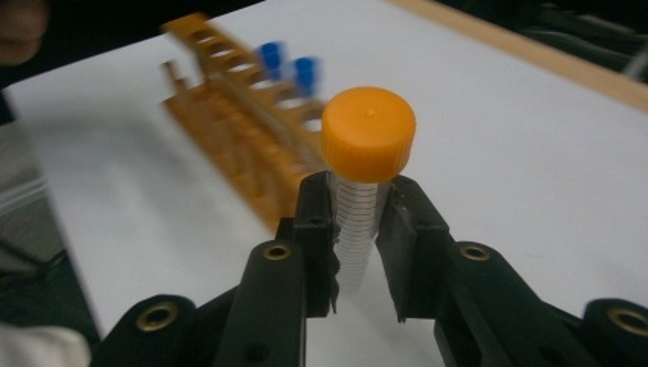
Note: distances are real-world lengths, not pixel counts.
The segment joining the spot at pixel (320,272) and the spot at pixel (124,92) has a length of 39.7 cm.
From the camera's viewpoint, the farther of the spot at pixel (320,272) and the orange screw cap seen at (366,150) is the spot at pixel (320,272).
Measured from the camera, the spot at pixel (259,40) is 44.9 cm away.
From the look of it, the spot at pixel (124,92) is 37.8 cm from the camera.
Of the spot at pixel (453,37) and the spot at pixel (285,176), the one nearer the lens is the spot at pixel (285,176).
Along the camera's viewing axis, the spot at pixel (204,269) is 23.9 cm out.
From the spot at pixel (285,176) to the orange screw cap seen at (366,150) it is 22.1 cm.
